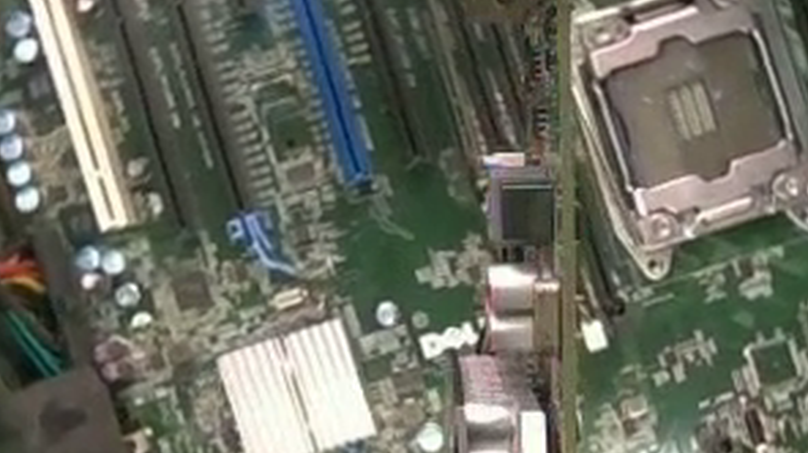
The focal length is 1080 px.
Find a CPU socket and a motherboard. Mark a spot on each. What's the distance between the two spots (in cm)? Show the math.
CPU socket: at (705, 143), depth ≈ 37.6 cm
Motherboard: at (249, 94), depth ≈ 38.1 cm
Difference across the image ≈ 16.1 cm
Depth difference = 38.1 − 37.6 = 0.5 cm
Straight-line distance = √(difference across the image² + depth difference²) = √(16.1² + 0.5²) = 16.1 cm
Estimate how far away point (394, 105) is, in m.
0.376
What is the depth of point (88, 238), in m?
0.395
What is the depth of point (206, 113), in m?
0.382
